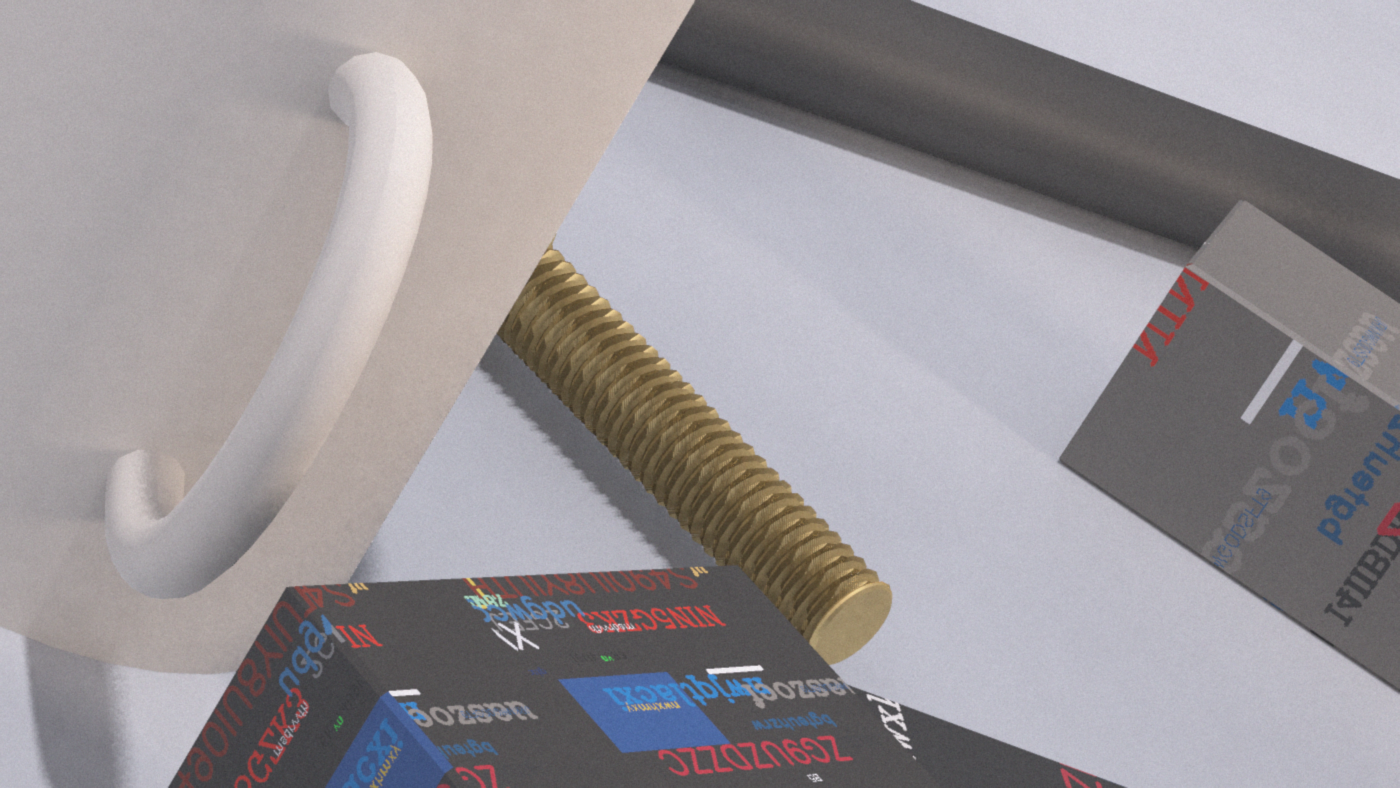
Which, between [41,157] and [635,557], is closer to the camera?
[41,157]

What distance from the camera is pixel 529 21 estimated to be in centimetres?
66.7

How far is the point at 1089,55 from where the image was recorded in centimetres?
106.9

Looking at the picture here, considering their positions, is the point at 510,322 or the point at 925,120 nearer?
the point at 510,322

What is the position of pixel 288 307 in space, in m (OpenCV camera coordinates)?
(-0.051, -0.011, 0.682)

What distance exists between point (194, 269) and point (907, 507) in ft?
0.695

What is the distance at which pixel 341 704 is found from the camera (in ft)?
1.986

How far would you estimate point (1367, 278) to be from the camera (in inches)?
39.93

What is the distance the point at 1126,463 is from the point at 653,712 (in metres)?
0.285

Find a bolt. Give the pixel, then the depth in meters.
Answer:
[692, 459], 0.802 meters

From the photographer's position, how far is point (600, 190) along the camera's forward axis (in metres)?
0.902

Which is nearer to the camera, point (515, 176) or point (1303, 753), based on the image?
point (515, 176)

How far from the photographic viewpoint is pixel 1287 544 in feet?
2.945

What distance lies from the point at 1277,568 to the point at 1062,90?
117mm

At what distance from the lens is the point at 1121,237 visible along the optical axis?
1000 mm

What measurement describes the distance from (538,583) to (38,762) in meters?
0.079

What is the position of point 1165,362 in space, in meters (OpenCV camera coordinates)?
(0.076, -0.005, 0.895)

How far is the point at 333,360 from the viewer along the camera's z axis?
644mm
